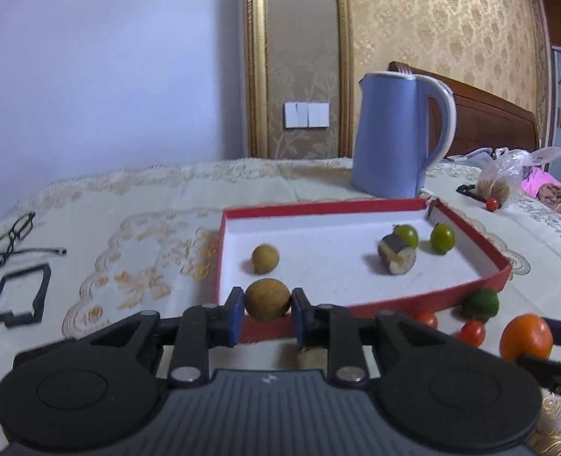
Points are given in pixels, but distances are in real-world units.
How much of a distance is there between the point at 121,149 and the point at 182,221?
0.675 metres

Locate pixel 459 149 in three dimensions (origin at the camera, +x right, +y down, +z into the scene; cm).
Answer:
(91.6, -39.4, 118.5)

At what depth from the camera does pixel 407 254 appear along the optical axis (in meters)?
0.276

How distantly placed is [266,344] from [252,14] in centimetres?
93.9

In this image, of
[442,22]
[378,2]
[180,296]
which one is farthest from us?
[442,22]

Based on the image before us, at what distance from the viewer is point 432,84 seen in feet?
1.255

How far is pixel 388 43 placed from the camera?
3.167ft

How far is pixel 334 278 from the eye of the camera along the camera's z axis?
28.5 centimetres

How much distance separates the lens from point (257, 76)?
2.699ft

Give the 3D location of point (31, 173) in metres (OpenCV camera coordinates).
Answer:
(-0.949, -0.209, 0.741)

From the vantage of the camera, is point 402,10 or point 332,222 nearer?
point 332,222

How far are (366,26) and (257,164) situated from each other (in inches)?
32.41

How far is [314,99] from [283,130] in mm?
162

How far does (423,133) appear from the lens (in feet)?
1.451

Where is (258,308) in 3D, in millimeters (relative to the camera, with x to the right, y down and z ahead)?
(-10, 39, 132)

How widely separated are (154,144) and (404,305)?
0.949 metres

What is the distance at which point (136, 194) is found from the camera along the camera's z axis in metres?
0.505

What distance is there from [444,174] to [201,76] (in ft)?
2.739

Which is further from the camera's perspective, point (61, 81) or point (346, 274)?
point (61, 81)

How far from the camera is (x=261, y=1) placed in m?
0.700

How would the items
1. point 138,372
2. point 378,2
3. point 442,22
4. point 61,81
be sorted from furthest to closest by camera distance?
point 442,22 > point 378,2 > point 61,81 > point 138,372

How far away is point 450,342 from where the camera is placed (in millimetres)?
71

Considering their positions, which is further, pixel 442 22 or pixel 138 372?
pixel 442 22
